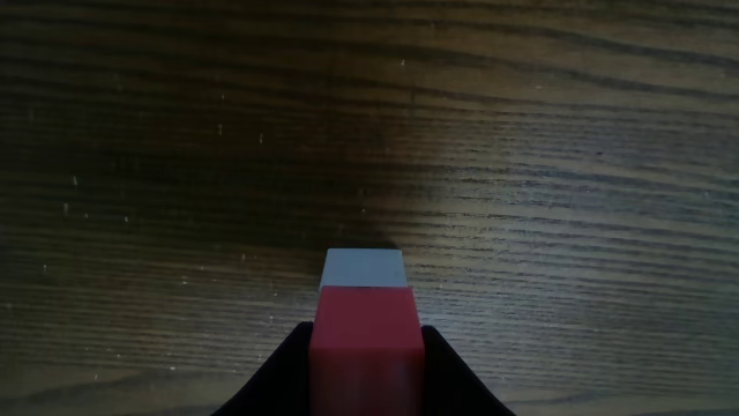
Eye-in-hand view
Query: Now find how far the surface at column 613, row 53 is from the red cube at column 366, row 314. (Unit: m) Answer in JSON.
Result: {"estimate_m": 0.105}
Query: Guess how far the red cube at column 366, row 314 is from the lens. (Unit: m) Answer in JSON.
Result: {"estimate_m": 0.093}
Query: Is the surface at column 613, row 53 nearer the camera than the surface at column 673, row 358, or is it the reverse? Answer in JSON.
Result: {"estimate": "surface at column 613, row 53"}
Query: For this image, determine the depth of the surface at column 67, row 164. (Unit: m) Answer in JSON.
Result: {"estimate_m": 0.123}
Query: Need depth of the surface at column 364, row 347 from the camera. (Unit: m) Answer in JSON.
Result: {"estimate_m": 0.082}
Query: Depth ordering question: the surface at column 221, row 368 in front of the surface at column 469, row 21 relative to the camera? Answer in JSON.
Result: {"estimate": false}
Query: Estimate the camera's range to the surface at column 255, row 104. (Unit: m) Answer in JSON.
Result: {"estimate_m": 0.116}
